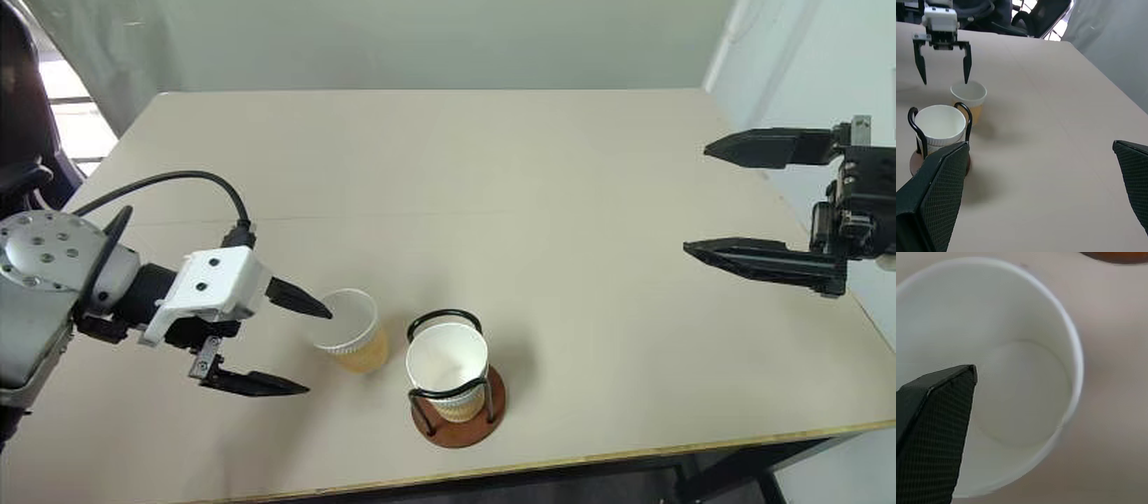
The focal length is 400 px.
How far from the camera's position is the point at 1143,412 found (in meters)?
0.195

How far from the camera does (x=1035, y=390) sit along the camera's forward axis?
0.676 feet

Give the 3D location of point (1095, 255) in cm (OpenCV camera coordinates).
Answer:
(4.0, -6.7, 21.1)

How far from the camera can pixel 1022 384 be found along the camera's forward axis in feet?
0.683

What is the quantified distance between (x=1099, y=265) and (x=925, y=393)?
162 millimetres

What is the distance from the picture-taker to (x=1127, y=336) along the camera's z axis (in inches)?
8.06

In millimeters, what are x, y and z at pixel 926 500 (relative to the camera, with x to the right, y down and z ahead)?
(-17, 22, 76)

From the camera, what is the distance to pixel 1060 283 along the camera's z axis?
0.217m

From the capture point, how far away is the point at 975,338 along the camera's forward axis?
0.189 metres

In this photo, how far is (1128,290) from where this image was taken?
208 mm

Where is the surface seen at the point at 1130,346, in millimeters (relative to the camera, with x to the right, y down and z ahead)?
(57, -17, 204)

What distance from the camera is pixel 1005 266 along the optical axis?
140mm

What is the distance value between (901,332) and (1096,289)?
10.9 cm

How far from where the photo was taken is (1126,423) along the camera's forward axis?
19.5cm
